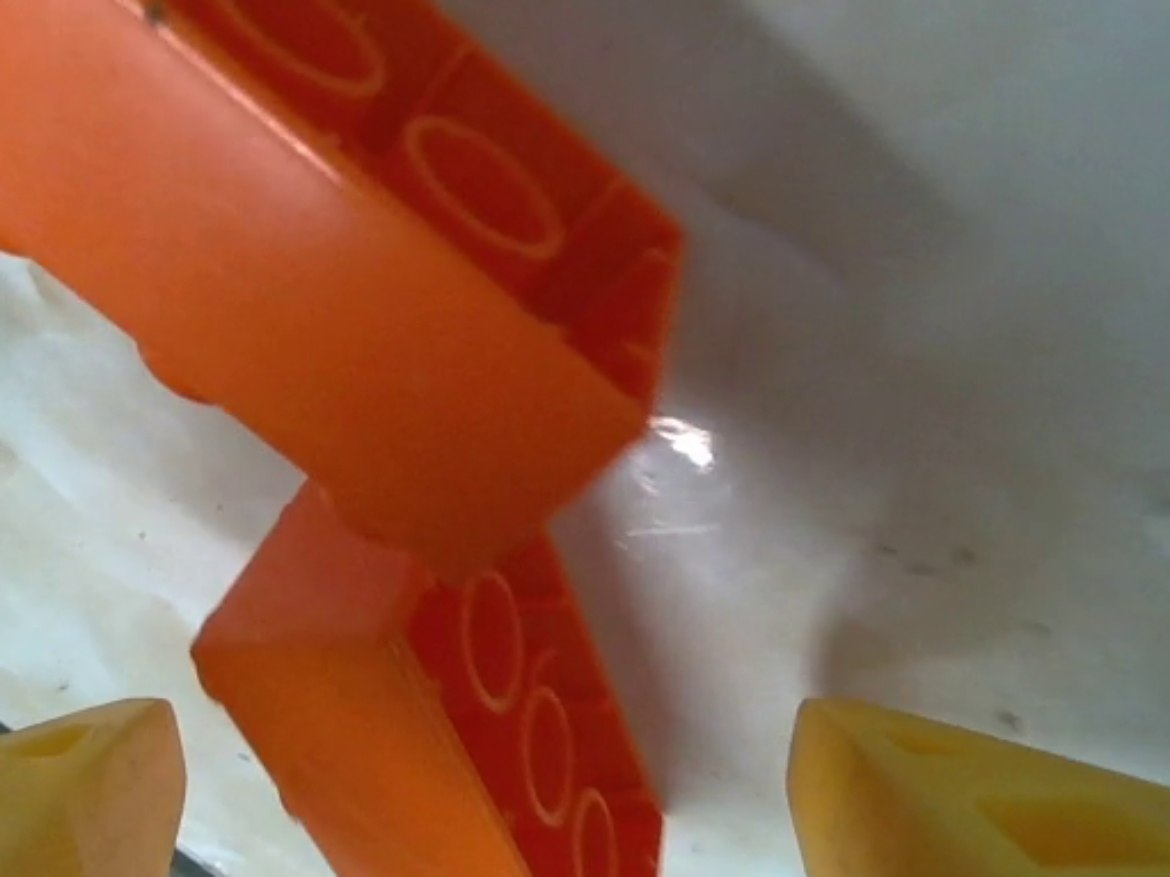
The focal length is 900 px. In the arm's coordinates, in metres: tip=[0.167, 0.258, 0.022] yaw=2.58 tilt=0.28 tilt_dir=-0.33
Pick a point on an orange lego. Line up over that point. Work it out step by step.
Orange lego: pixel (431, 724)
Spot straight below the gripper: (487, 743)
Error right in the image ≈ 0.000 m
Error up in the image ≈ 0.021 m
Image right, in the arm's axes = (cos(yaw), sin(yaw)) = (cos(2.58), sin(2.58)) = (-0.846, 0.533)
Image up, in the arm's axes = (-sin(yaw), cos(yaw)) = (-0.533, -0.846)
Move = error right * image right + error up * image up = 0.000 * (-0.846, 0.533) + 0.021 * (-0.533, -0.846) = (-0.011, -0.018) m
Goal = tip + move = (0.167, 0.258) + (-0.011, -0.018) = (0.156, 0.240) m
Length of the move = sqrt((-0.011)^2 + (-0.018)^2) = 0.021 m
Lined up to begin with (within 0.02 m)? 0.021 >= 0.02, so no
